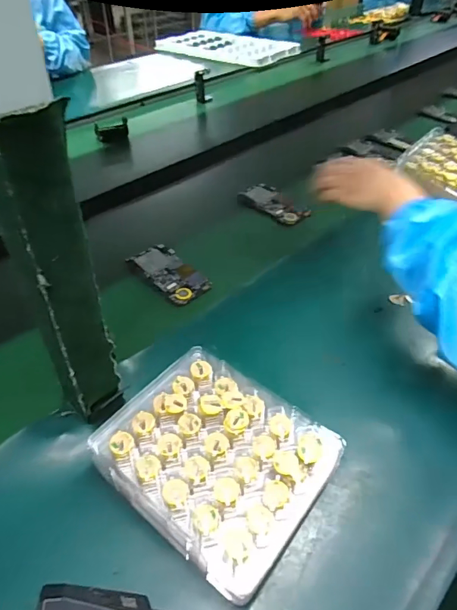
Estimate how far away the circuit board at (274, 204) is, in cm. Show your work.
Edges: (245, 190), (304, 219)
Physical size ≈ 11.7 cm
Apparent size = √((304 - 245)² + (219 - 190)²) = 66 px
Focal length ≈ 440 px
Distance = focal length · physical size / apparent size = 440 · 11.7 / 66 = 78.0 cm
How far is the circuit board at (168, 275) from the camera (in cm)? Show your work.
Edges: (143, 250), (196, 298)
Physical size ≈ 10.4 cm
Apparent size = √((196 - 143)² + (298 - 250)²) = 72 px
Distance = focal length · physical size / apparent size = 440 · 10.4 / 72 = 63.6 cm
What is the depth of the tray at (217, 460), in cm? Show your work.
Edges: (99, 427), (286, 548)
Physical size ≈ 19.0 cm
Apparent size = √((286 - 99)² + (548 - 427)²) = 223 px
Distance = focal length · physical size / apparent size = 440 · 19.0 / 223 = 37.5 cm
